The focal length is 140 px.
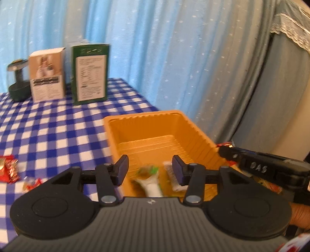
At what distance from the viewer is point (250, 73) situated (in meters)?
0.864

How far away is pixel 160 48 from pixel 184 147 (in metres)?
0.602

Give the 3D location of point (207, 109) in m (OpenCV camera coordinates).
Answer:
(0.460, -0.105, 1.118)

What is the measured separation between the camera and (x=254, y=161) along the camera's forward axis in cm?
11.8

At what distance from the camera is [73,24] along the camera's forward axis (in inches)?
18.84

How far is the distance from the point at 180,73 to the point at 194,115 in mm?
437

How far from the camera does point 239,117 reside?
3.430ft

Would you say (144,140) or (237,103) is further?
(237,103)

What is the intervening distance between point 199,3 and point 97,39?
611mm

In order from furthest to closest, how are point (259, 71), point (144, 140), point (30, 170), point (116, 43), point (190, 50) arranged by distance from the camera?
1. point (259, 71)
2. point (190, 50)
3. point (116, 43)
4. point (144, 140)
5. point (30, 170)

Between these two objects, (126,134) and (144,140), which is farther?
(144,140)

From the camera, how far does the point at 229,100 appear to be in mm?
988

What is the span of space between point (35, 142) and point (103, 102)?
276mm

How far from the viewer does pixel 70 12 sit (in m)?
0.431

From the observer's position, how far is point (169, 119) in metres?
0.380

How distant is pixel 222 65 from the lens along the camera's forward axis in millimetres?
908

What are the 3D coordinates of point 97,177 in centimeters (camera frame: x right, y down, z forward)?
(-3.2, 3.3, 7.9)

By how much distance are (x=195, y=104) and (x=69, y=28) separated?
97.3 centimetres

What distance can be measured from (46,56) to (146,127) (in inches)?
16.54

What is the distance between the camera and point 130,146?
339 millimetres

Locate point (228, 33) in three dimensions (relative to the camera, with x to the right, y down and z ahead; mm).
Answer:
(544, -623, 764)

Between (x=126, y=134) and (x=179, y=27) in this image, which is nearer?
(x=126, y=134)

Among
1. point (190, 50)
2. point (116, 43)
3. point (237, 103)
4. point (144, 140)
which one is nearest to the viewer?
point (144, 140)
